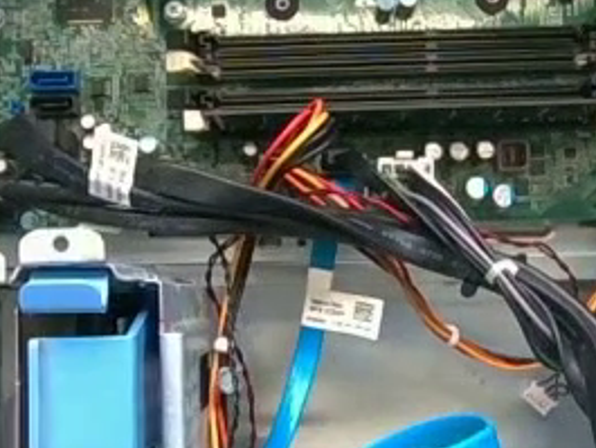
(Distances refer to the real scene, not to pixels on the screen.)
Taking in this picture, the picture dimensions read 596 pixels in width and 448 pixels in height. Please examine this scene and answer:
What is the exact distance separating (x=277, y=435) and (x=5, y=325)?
0.349 ft

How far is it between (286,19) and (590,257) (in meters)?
0.139

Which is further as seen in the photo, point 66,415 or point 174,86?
point 174,86

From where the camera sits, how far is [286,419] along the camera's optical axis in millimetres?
271

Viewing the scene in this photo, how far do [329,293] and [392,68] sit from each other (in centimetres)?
8.9

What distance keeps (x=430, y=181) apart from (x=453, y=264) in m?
0.029

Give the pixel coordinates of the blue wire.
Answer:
(455,446)

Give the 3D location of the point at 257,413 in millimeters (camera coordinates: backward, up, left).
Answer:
(-329, -70, 15)

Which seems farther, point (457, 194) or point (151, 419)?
point (457, 194)

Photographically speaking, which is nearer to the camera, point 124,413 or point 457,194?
point 124,413

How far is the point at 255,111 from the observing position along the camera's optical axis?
29.3 cm

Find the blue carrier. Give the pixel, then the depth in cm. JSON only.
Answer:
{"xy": [91, 390], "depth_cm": 17.7}

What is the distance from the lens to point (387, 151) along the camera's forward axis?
1.046ft

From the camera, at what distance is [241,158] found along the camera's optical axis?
323 mm

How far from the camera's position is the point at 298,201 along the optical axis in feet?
0.822

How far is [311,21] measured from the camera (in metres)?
0.328

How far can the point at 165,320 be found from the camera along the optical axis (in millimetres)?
191

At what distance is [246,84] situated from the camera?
32.0 centimetres

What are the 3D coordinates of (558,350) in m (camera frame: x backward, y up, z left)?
(-0.248, -0.035, -0.072)
